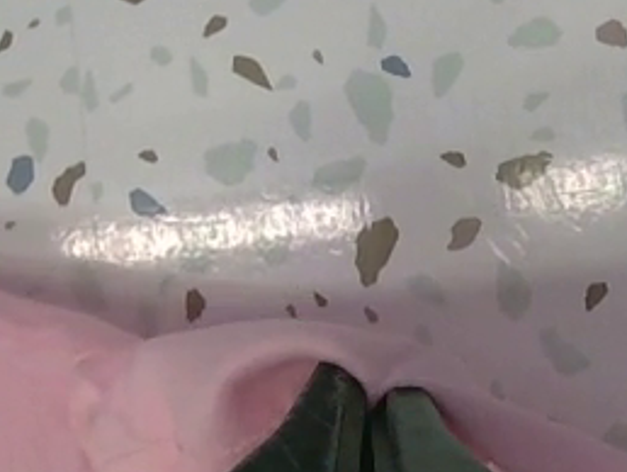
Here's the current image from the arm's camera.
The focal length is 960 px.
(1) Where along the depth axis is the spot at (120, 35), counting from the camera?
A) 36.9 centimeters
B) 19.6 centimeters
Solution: A
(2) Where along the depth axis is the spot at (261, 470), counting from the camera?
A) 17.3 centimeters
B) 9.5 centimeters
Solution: B
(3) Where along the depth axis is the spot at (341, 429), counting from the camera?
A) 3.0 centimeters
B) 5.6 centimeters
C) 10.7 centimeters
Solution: C
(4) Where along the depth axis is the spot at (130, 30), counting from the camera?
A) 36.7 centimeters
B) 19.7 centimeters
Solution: A
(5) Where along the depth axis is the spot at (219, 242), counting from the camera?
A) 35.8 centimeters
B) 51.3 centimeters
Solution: A
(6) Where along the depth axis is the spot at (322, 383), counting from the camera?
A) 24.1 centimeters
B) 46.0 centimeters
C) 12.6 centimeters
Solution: C
